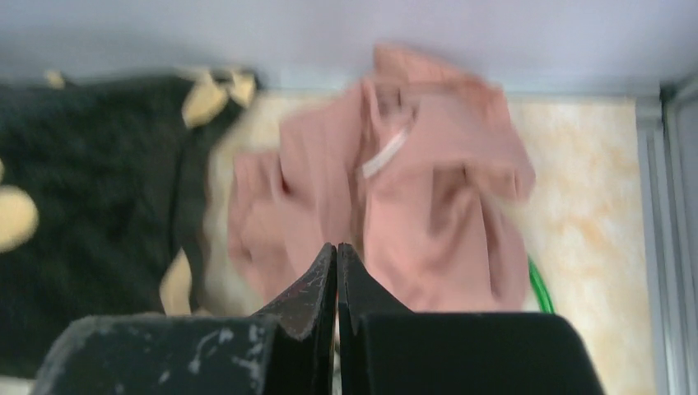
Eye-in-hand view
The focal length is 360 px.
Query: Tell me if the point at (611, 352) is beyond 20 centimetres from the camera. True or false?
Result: True
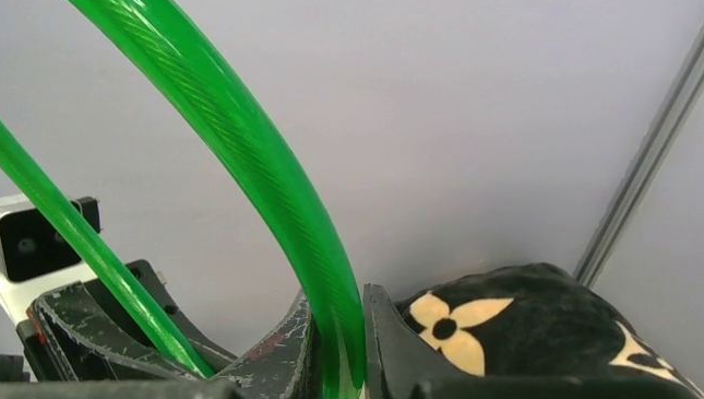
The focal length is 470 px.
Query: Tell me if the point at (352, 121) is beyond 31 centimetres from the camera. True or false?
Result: True
